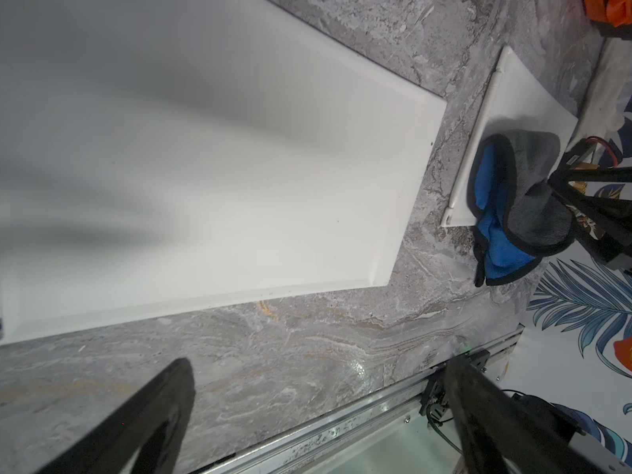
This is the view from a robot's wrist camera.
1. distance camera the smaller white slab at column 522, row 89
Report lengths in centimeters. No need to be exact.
25
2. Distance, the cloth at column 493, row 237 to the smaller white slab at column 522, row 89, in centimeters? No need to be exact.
15
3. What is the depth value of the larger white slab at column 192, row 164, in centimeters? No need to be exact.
13
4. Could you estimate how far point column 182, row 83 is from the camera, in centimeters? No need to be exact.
11
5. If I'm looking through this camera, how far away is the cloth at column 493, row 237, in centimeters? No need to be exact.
30
